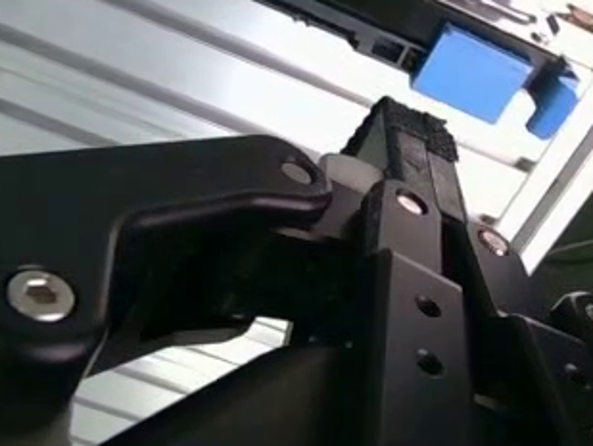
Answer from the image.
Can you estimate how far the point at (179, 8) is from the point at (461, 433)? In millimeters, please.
It's about 313 millimeters.

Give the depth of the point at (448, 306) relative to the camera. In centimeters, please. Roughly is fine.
Maybe 10 centimeters.

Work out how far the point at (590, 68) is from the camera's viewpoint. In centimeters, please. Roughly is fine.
36 centimeters.

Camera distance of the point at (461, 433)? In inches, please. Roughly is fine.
3 inches.

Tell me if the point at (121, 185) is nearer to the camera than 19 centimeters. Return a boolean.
true

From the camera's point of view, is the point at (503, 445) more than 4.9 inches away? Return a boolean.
false

